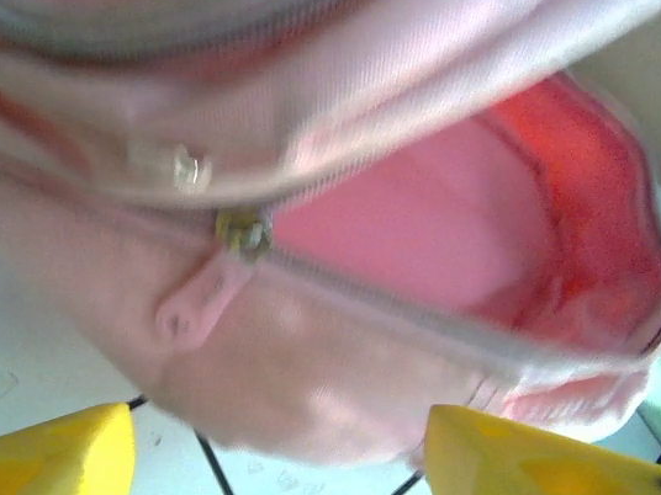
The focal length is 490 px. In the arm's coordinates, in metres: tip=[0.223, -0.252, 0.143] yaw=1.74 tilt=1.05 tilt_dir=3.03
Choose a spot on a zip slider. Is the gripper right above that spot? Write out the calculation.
Zip slider: pixel (189, 315)
Where the gripper would land: (132, 483)
Gap right in the picture: about -0.012 m (as if seen from straight overhead; perspective puts the point's pixel right of the landing spot)
Gap up in the picture: about 0.030 m
Picture right, in the arm's axes = (cos(yaw), sin(yaw)) = (cos(1.74), sin(1.74)) = (-0.168, 0.986)
Picture up, in the arm's axes = (-sin(yaw), cos(yaw)) = (-0.986, -0.168)
Move = gap right * picture right + gap up * picture up = -0.012 * (-0.168, 0.986) + 0.030 * (-0.986, -0.168) = (-0.028, -0.017) m
New position = tip + move = (0.223, -0.252) + (-0.028, -0.017) = (0.195, -0.269) m
Distance to move = sqrt((-0.028)^2 + (-0.017)^2) = 0.033 m
Lined up (within 0.02 m)? 0.033 >= 0.02, so no
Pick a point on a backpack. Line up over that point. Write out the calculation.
Backpack: pixel (254, 137)
Where the gripper would land: (132, 483)
Gap right in the picture: about -0.014 m (as if seen from straight overhead; perspective puts the point's pixel right of the landing spot)
Gap up in the picture: about 0.052 m
Picture right, in the arm's axes = (cos(yaw), sin(yaw)) = (cos(1.74), sin(1.74)) = (-0.168, 0.986)
Picture up, in the arm's axes = (-sin(yaw), cos(yaw)) = (-0.986, -0.168)
Move = gap right * picture right + gap up * picture up = -0.014 * (-0.168, 0.986) + 0.052 * (-0.986, -0.168) = (-0.049, -0.023) m
New position = tip + move = (0.223, -0.252) + (-0.049, -0.023) = (0.174, -0.275) m
Distance to move = sqrt((-0.049)^2 + (-0.023)^2) = 0.054 m
Lined up to begin with (within 0.02 m)? 0.054 >= 0.02, so no
